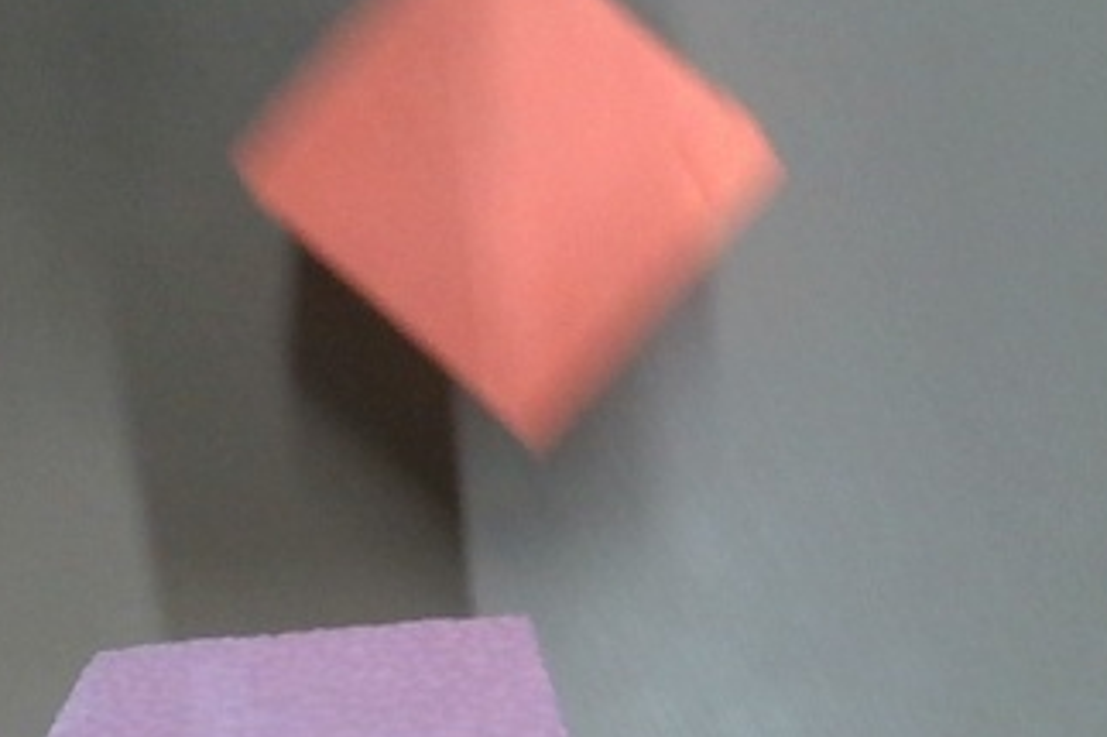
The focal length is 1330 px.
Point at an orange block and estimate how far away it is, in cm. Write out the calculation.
Location: (495, 152)
Edge pixels: (378, 307), (634, 17)
Apparent size = sqrt((634 - 378)^2 + (307 - 17)^2) = 387 px
Actual size ≈ 6.0 cm
Depth = focal length * actual size / apparent size = 1330 * 6.0 / 387 = 20.6 cm
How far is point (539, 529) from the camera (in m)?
0.268
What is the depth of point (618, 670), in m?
0.269
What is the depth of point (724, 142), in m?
0.206
